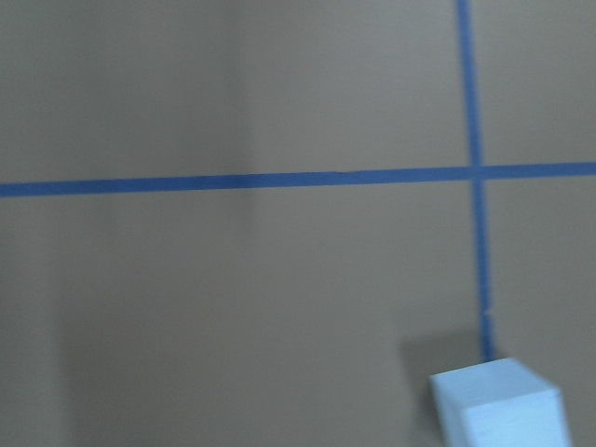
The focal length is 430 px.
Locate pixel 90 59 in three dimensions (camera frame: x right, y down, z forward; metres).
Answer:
(-0.152, -0.122, 0.316)

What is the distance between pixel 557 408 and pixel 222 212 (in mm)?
257

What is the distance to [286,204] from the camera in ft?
1.060

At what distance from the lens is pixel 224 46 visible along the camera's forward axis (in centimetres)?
31.8

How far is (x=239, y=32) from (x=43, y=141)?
0.543 feet

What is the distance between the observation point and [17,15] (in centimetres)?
31.3

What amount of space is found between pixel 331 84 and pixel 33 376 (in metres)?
0.313

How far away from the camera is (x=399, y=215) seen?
0.324m

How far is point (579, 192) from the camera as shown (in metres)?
0.325

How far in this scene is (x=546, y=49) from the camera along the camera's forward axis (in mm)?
322

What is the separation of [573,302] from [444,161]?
146 mm

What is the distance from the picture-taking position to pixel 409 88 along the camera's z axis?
12.61 inches

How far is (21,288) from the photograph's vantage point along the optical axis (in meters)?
0.321

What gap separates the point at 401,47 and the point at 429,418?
0.281 meters

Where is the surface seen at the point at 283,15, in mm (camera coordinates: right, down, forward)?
(-11, -154, 317)

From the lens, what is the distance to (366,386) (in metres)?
0.329

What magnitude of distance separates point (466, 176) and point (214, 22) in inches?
8.58

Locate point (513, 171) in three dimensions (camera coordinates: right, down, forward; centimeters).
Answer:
(16.2, -4.0, 32.4)
